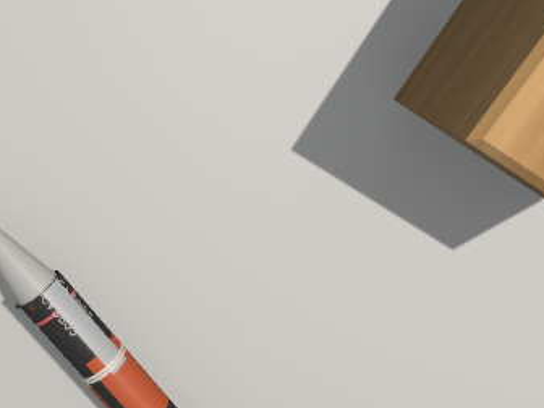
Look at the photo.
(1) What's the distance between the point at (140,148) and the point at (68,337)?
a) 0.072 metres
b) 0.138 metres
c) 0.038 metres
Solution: c
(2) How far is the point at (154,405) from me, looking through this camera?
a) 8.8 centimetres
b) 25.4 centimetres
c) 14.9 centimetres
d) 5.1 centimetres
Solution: c
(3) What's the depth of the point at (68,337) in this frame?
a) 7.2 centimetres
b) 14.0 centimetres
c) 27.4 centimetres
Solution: b
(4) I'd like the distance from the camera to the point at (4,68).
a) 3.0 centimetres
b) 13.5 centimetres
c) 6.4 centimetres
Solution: b
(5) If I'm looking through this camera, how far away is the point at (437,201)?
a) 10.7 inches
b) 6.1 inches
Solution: b
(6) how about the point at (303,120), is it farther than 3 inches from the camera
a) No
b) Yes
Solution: b
